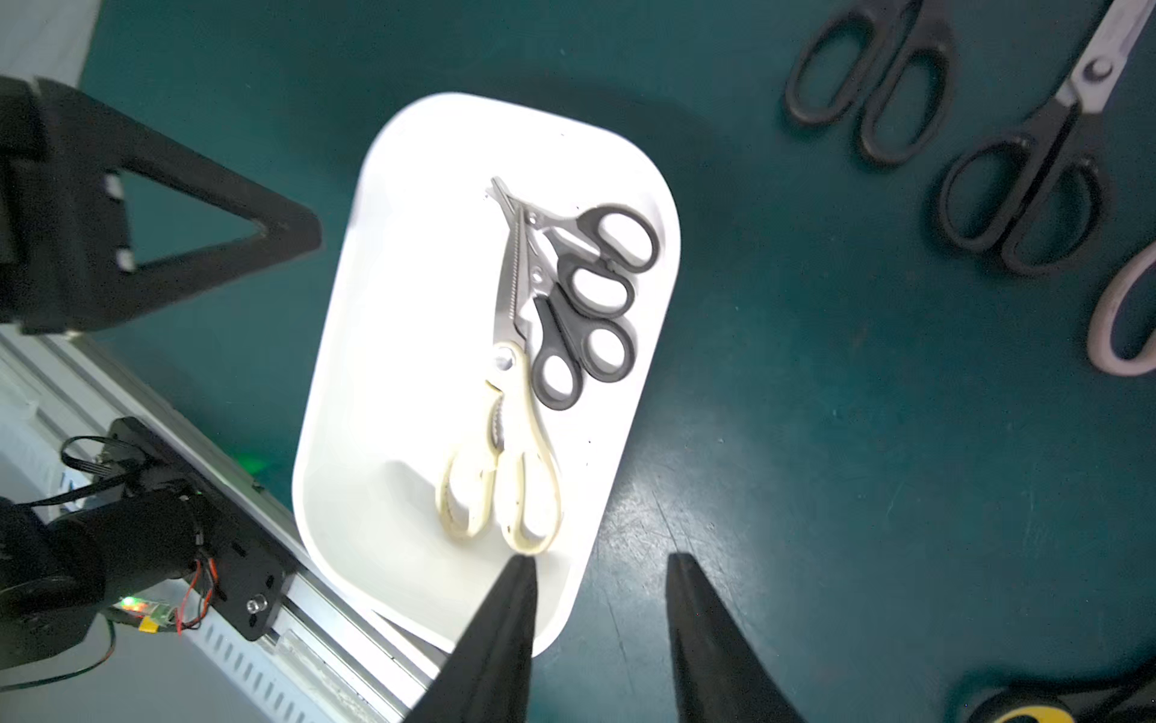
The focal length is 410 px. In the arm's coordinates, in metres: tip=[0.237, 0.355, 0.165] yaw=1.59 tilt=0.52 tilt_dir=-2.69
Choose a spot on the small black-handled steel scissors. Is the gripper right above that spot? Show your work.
Small black-handled steel scissors: pixel (929, 43)
Where the gripper would land: (649, 451)
Error right in the picture ~ 0.137 m
Error up in the picture ~ 0.197 m
Picture right, in the arm's axes = (cos(yaw), sin(yaw)) = (cos(1.59), sin(1.59)) = (-0.019, 1.000)
Picture up, in the arm's axes = (-sin(yaw), cos(yaw)) = (-1.000, -0.019)
Move = error right * picture right + error up * picture up = 0.137 * (-0.019, 1.000) + 0.197 * (-1.000, -0.019) = (-0.200, 0.133) m
New position = tip + move = (0.237, 0.355) + (-0.200, 0.133) = (0.037, 0.488) m
Distance to move = sqrt((-0.200)**2 + 0.133**2) = 0.240 m
Lined up (within 0.02 m)? 0.240 >= 0.02, so no
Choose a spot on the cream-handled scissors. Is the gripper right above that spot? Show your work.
Cream-handled scissors: pixel (491, 460)
Where the gripper would land: (649, 451)
Error right in the picture ~ -0.096 m
Error up in the picture ~ -0.008 m
Picture right, in the arm's axes = (cos(yaw), sin(yaw)) = (cos(1.59), sin(1.59)) = (-0.019, 1.000)
Picture up, in the arm's axes = (-sin(yaw), cos(yaw)) = (-1.000, -0.019)
Move = error right * picture right + error up * picture up = -0.096 * (-0.019, 1.000) + (-0.008) * (-1.000, -0.019) = (0.010, -0.096) m
New position = tip + move = (0.237, 0.355) + (0.010, -0.096) = (0.247, 0.259) m
Distance to move = sqrt(0.010**2 + (-0.096)**2) = 0.097 m
Lined up (within 0.02 m)? 0.097 >= 0.02, so no
